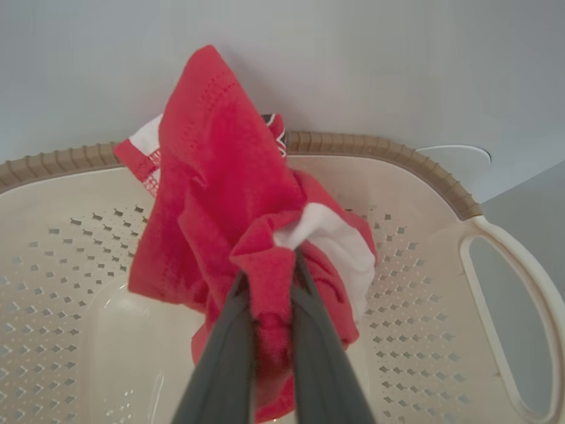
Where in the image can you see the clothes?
(214, 194)

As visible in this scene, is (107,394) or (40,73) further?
(107,394)

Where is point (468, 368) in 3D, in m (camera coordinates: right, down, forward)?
(0.092, 0.078, 0.143)

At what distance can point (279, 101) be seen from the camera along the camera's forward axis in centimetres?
14.3

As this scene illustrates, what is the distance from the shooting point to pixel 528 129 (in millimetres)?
181

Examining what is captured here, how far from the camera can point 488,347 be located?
0.135m

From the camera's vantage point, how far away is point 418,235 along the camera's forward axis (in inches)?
6.52

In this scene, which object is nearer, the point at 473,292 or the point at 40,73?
the point at 40,73

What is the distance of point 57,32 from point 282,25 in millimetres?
82

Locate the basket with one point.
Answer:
(43, 277)

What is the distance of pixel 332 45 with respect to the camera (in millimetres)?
113

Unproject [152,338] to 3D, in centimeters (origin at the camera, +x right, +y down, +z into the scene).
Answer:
(-10.5, 10.3, 22.8)

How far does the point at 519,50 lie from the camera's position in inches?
4.75

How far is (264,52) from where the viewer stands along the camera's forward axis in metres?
0.114

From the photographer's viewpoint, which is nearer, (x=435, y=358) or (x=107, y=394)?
(x=435, y=358)

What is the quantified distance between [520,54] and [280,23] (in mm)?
107

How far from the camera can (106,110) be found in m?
0.138

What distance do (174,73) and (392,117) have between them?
0.380 feet

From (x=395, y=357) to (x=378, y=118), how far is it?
14.9 centimetres
